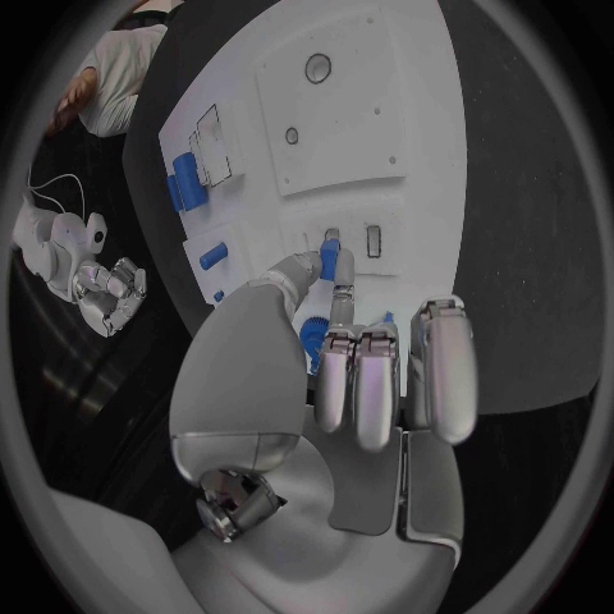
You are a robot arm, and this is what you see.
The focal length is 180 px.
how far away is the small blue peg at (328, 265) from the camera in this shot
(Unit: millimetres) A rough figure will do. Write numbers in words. One hundred thirty-five millimetres
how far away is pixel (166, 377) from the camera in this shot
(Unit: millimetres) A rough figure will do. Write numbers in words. Eight hundred eighty-four millimetres
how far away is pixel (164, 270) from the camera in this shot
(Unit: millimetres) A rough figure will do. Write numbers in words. Three hundred seventy-one millimetres
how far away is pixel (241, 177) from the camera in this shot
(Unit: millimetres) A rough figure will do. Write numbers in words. One hundred sixty millimetres
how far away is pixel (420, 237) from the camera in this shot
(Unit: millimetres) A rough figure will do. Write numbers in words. One hundred twenty-one millimetres
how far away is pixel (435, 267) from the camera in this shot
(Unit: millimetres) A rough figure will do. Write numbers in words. One hundred twenty-five millimetres
